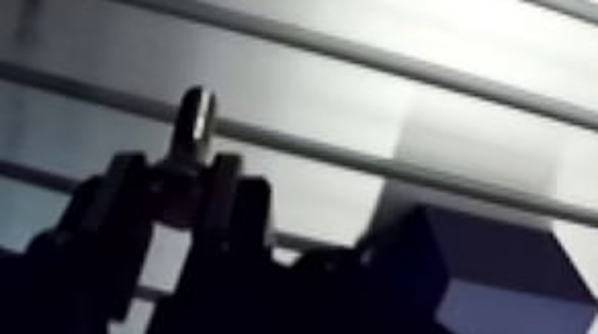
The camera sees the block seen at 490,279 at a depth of 0.322 metres.
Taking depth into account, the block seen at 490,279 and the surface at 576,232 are 0.093 metres apart.
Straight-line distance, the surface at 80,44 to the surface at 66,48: 0.007 metres.
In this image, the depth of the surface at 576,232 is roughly 0.389 metres.
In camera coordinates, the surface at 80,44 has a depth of 0.339 metres.
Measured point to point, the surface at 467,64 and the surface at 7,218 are 0.236 metres apart.
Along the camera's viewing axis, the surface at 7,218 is 0.376 metres out.
